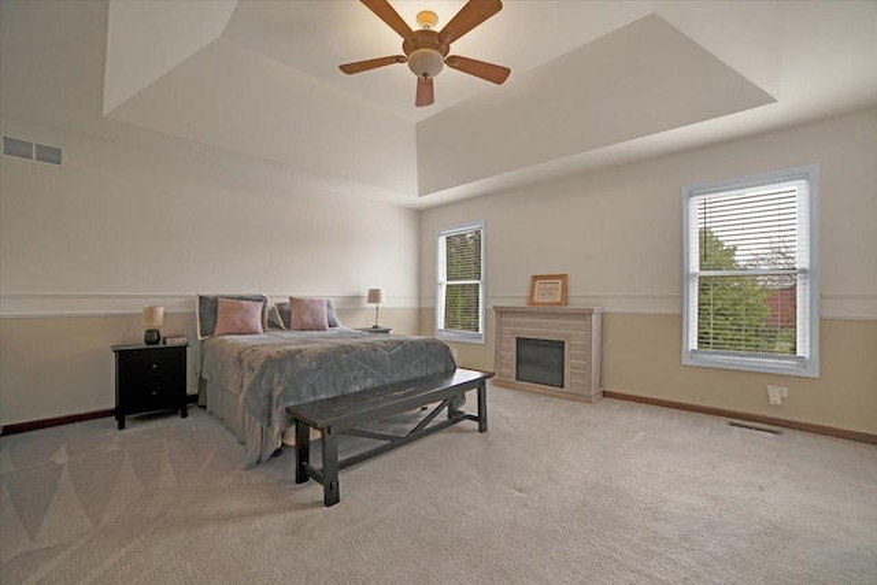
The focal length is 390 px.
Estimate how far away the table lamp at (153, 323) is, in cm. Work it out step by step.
Opposite edges: (153, 306), (153, 345)
Real size ~ 35.8 cm
Size in the image = 345 - 306 = 39 px
Depth = focal length * real size / size in the image = 390 * 35.8 / 39 = 358.0 cm
